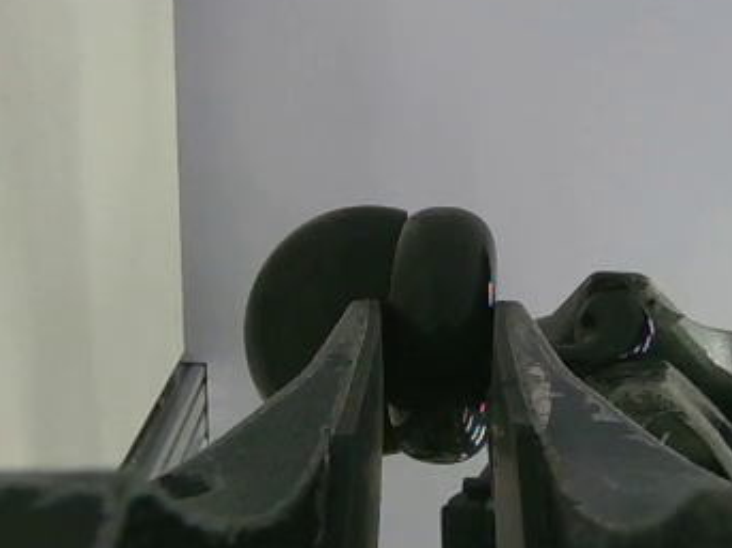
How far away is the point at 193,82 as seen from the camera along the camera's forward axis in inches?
28.45

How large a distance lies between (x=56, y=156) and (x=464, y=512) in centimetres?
26.6

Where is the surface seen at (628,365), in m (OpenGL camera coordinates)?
(0.053, -0.018, -0.165)

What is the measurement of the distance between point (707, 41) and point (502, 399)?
702 millimetres

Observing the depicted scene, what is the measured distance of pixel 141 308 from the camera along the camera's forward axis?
0.607 metres

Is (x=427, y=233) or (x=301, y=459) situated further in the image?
(x=427, y=233)

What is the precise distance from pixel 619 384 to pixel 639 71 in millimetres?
613

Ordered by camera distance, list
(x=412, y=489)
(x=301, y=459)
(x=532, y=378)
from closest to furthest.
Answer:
1. (x=301, y=459)
2. (x=532, y=378)
3. (x=412, y=489)

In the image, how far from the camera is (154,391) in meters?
0.655

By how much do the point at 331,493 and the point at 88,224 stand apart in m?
0.446

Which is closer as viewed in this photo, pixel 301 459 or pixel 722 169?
pixel 301 459

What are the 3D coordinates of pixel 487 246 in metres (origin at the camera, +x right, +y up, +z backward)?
(0.022, 0.005, -0.152)

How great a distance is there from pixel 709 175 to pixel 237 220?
434 mm

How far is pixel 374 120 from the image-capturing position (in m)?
0.732

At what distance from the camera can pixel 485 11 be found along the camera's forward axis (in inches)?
27.52

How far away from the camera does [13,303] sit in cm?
39.2

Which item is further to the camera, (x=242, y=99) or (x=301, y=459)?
(x=242, y=99)

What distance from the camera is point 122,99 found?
53.9 cm

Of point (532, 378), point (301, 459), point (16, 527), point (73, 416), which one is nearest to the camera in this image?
point (16, 527)

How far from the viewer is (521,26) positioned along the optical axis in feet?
2.303

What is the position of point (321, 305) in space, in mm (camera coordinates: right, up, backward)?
(-9, -6, -174)

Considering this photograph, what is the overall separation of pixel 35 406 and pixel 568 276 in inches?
19.40

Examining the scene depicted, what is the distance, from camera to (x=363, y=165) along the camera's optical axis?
74.6 cm
